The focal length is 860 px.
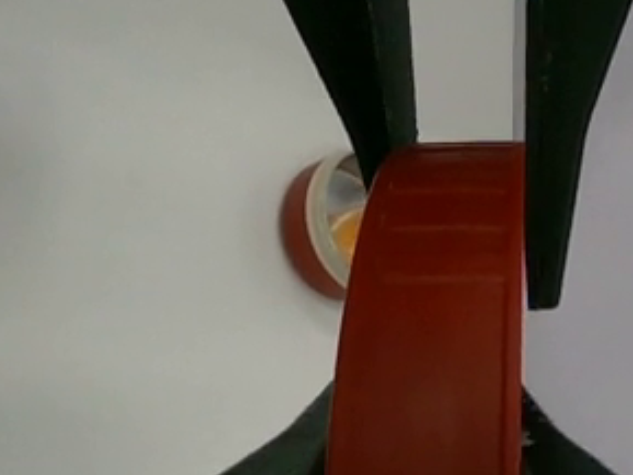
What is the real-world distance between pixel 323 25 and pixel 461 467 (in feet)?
0.22

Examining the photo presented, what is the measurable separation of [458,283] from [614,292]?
0.69m

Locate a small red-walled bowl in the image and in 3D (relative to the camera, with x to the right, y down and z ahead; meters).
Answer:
[296,230], at (-0.013, -0.004, 0.641)

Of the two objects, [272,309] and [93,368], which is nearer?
[93,368]

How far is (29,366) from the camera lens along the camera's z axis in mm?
525

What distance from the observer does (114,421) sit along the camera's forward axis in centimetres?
54.9

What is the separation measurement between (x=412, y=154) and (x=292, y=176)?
547 millimetres

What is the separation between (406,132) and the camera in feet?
0.50

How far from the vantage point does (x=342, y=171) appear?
2.277 ft

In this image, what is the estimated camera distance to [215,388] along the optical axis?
0.60 meters

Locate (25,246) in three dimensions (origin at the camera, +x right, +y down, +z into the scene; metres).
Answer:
(-0.171, 0.006, 0.539)

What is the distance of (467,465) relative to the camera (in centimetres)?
9.3

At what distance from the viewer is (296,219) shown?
2.102 ft

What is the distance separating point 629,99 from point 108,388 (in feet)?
1.76

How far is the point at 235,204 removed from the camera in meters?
0.64

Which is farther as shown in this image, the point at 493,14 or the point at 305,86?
the point at 493,14

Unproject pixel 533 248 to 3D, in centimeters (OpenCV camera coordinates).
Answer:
(3.8, 0.2, 14.7)

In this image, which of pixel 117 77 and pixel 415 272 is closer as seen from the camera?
pixel 415 272
